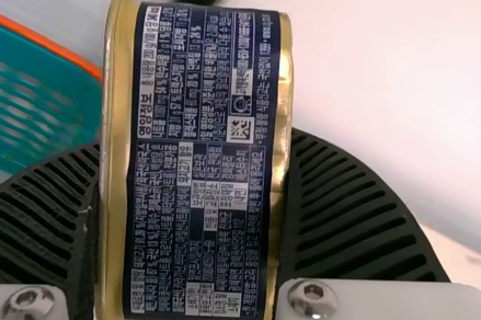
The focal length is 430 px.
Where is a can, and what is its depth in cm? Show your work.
Pixel: (198, 77)
Edge pixels: (100, 161), (287, 168)
Apparent size = sqrt((287 - 100)^2 + (168 - 161)^2) = 187 px
True size ≈ 4.6 cm
Depth = focal length * true size / apparent size = 430 * 4.6 / 187 = 10.6 cm
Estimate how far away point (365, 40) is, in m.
0.476
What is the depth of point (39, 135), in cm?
47.3
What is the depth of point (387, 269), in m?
0.081
